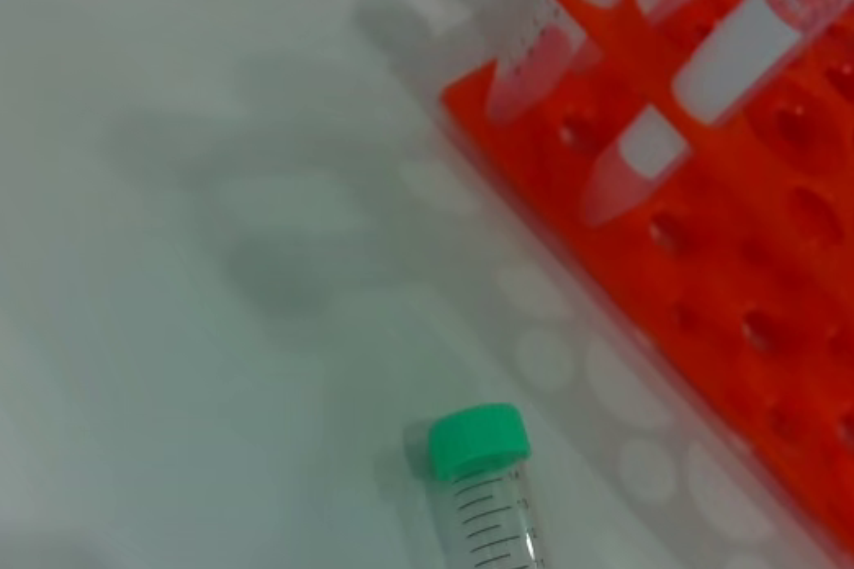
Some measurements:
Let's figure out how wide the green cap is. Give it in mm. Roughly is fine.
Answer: 13 mm
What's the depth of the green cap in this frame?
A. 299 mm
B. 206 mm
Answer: B
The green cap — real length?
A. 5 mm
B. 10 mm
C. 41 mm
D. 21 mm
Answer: D
